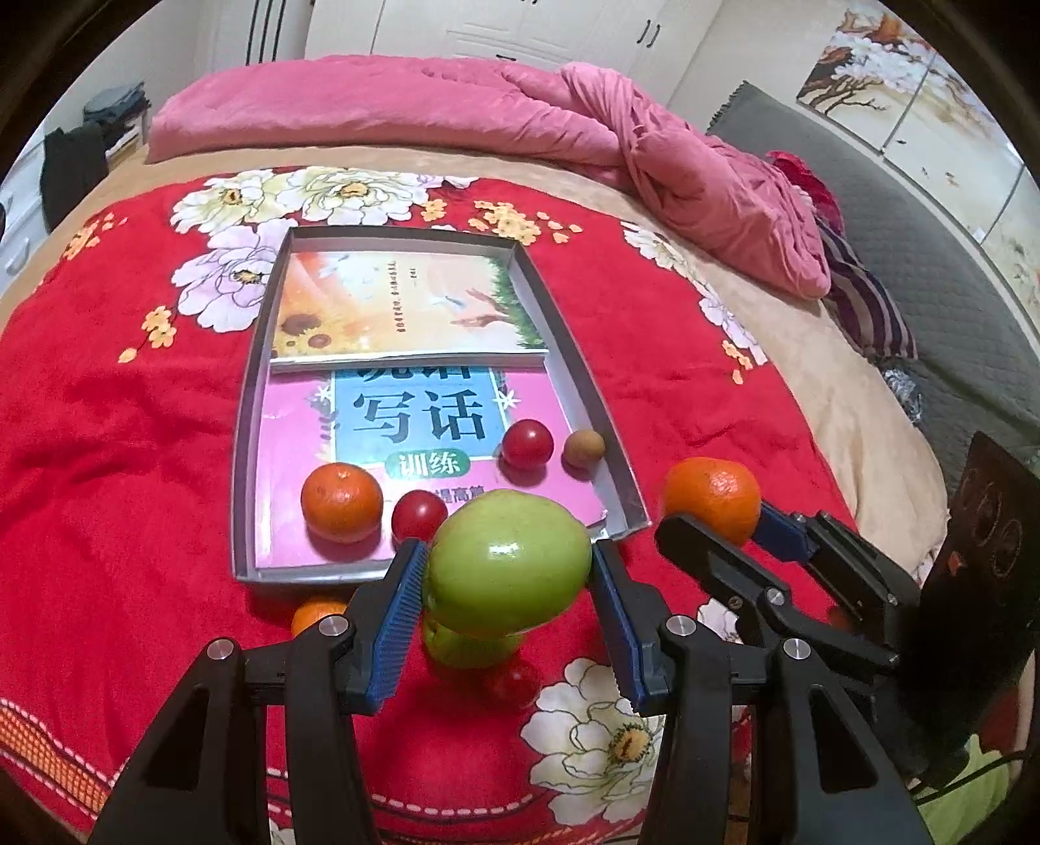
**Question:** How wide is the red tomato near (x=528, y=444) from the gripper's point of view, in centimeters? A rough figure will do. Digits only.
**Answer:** 3

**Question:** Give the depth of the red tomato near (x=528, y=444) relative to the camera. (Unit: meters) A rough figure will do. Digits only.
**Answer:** 0.24

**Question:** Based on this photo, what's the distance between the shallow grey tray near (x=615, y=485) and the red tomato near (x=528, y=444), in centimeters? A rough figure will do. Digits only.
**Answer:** 6

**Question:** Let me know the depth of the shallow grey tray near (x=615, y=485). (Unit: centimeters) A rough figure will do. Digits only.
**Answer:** 25

